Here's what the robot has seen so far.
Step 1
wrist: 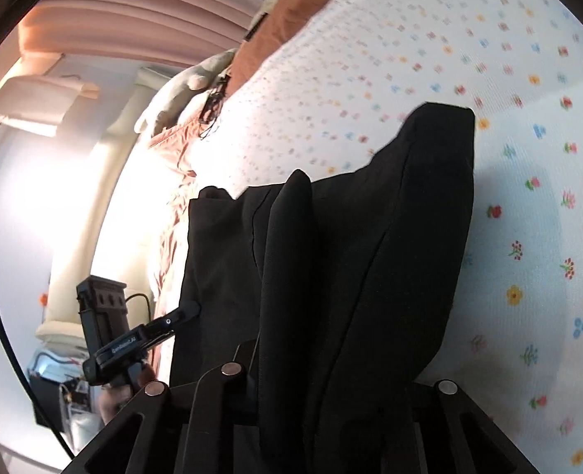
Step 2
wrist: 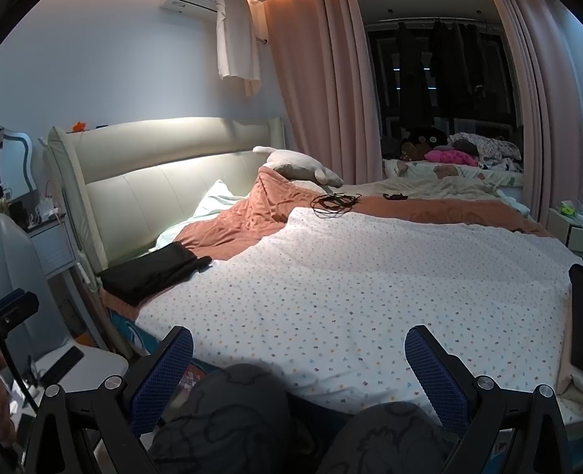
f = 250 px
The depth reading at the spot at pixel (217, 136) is 165.4 cm.
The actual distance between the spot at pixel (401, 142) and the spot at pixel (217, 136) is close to 167.0 cm.
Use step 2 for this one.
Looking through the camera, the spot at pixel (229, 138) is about 174.2 cm away.
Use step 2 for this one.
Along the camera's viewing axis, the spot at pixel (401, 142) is 217.7 cm out.
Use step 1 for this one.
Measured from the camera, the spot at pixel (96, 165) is 114.8 cm away.
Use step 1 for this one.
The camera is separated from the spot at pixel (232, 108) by 63.5 cm.
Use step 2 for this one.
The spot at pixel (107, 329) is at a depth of 83.2 cm.
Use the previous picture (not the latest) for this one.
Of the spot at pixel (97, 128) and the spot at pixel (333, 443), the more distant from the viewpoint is the spot at pixel (97, 128).
